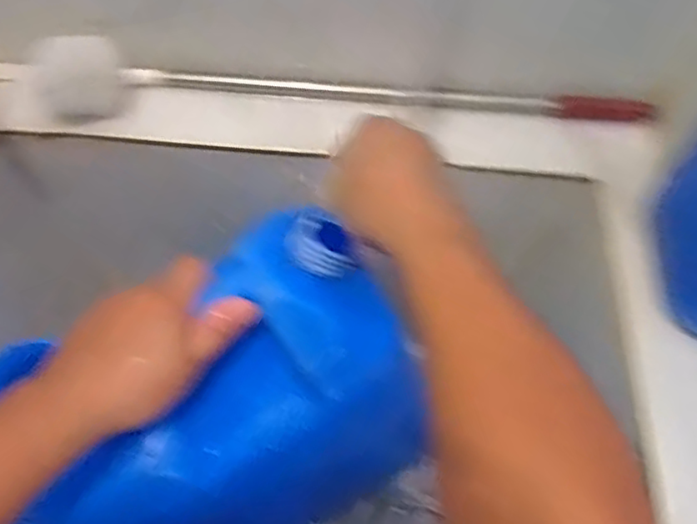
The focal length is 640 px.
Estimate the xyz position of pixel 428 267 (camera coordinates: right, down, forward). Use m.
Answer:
(0.046, 0.003, 0.377)

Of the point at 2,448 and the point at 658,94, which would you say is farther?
the point at 658,94

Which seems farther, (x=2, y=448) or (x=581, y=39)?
(x=581, y=39)

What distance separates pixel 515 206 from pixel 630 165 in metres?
0.112

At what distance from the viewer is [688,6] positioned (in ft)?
2.016

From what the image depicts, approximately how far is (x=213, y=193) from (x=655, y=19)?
1.492ft

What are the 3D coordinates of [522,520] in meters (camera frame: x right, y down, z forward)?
(0.069, 0.102, 0.262)

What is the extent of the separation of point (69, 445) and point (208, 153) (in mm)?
332

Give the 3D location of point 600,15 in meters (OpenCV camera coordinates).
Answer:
(0.244, -0.239, 0.633)

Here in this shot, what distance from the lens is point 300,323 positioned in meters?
0.448

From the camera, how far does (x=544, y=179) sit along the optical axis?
2.068 feet

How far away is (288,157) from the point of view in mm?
618

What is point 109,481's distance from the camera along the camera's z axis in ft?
1.433

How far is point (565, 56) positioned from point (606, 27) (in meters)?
0.044

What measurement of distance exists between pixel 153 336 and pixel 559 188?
42.1 centimetres

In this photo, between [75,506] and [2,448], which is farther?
[75,506]

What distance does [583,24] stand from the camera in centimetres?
63.8

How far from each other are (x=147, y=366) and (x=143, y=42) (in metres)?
0.361

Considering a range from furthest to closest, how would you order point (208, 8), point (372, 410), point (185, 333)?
point (208, 8) > point (372, 410) > point (185, 333)

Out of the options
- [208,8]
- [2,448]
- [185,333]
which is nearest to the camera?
[2,448]

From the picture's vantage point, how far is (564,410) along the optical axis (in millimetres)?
281

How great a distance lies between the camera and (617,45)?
0.641 metres

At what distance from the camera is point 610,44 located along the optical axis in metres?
0.642
